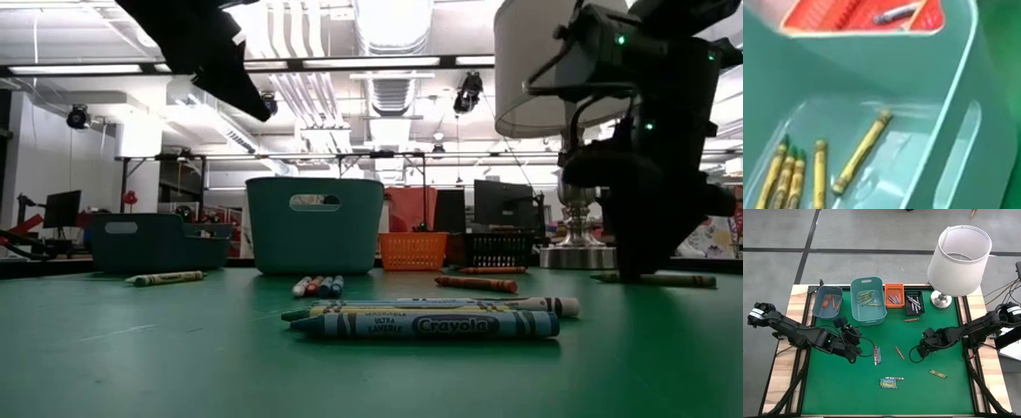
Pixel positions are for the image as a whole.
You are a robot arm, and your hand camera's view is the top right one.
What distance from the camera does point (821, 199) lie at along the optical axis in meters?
0.373

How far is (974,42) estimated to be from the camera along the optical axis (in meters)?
0.222

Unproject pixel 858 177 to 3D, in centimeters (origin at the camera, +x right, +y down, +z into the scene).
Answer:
(-1.7, 5.8, 37.1)

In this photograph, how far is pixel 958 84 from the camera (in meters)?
0.210

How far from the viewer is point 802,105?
0.454 meters

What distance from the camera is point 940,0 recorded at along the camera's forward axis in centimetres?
27.5

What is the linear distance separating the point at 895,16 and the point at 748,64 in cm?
13.7

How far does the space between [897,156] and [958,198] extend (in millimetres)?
135

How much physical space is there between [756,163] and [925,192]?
0.891ft

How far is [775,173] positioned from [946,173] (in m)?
0.225

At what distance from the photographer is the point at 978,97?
233mm

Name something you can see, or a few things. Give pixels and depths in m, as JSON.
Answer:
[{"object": "teal bin", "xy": [978, 166], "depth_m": 0.245}]

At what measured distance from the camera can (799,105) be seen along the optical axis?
0.454 m

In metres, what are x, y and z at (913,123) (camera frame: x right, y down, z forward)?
(0.026, 0.015, 0.371)

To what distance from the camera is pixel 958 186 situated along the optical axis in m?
0.227

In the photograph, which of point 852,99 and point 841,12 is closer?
point 852,99
